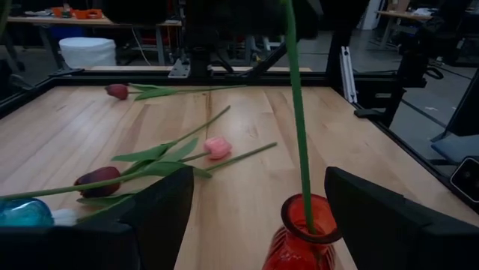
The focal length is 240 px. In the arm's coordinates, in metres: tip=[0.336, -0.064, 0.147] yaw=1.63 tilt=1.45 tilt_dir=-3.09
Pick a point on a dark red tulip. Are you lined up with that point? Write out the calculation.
Dark red tulip: pixel (107, 173)
Where the gripper would land, going straight down: below the image
Gap right in the image: about -0.170 m
Gap up in the image: about 0.155 m
Image right, in the arm's axes = (cos(yaw), sin(yaw)) = (cos(1.63), sin(1.63)) = (-0.059, 0.998)
Image up, in the arm's axes = (-sin(yaw), cos(yaw)) = (-0.998, -0.059)
Move = gap right * image right + gap up * image up = -0.170 * (-0.059, 0.998) + 0.155 * (-0.998, -0.059) = (-0.145, -0.179) m
New position = tip + move = (0.336, -0.064) + (-0.145, -0.179) = (0.191, -0.243) m
Distance to move = sqrt((-0.145)^2 + (-0.179)^2) = 0.230 m
Lined up (within 0.02 m)? 0.230 >= 0.02, so no
